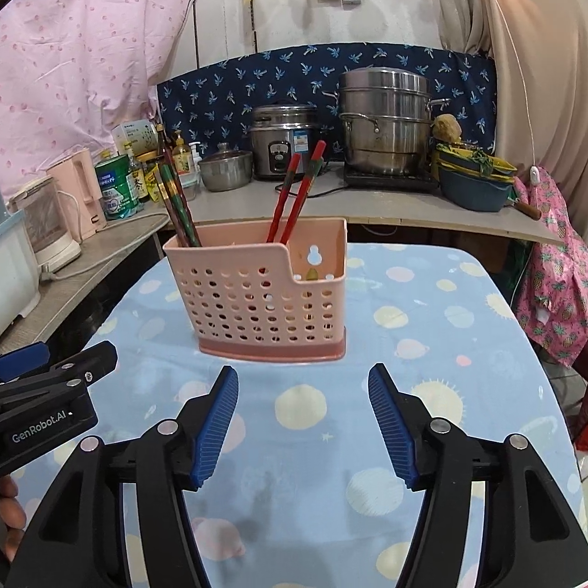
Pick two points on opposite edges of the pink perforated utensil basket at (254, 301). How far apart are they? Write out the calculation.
Physical size ≈ 16.0 cm
Edges: (254, 221), (258, 360)
Size in the image = √((258 - 254)² + (360 - 221)²) = 139 px
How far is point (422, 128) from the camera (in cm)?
63.7
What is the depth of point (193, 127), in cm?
103.0
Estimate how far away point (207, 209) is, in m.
0.710
